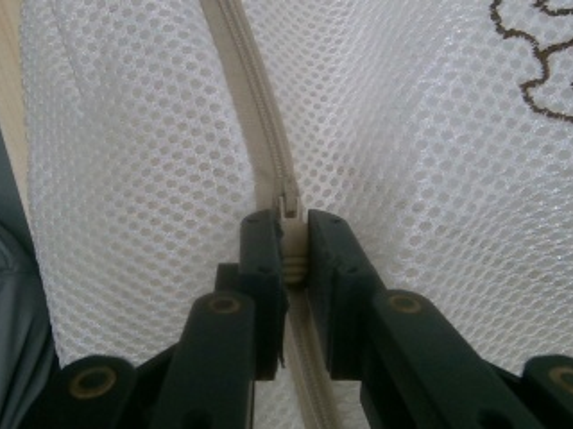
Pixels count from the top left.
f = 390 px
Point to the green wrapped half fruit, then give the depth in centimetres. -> green wrapped half fruit not visible
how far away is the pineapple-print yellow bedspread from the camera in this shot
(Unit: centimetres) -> can't see any pineapple-print yellow bedspread
distance camera the spot at pixel x=441, y=127
(Unit: centimetres) -> 13.0
please estimate depth for the spot at pixel x=319, y=279
(Unit: centimetres) -> 8.4
Find the zipper. Give the pixel, then the depth in centimetres. -> x=255, y=99, 9.6 centimeters
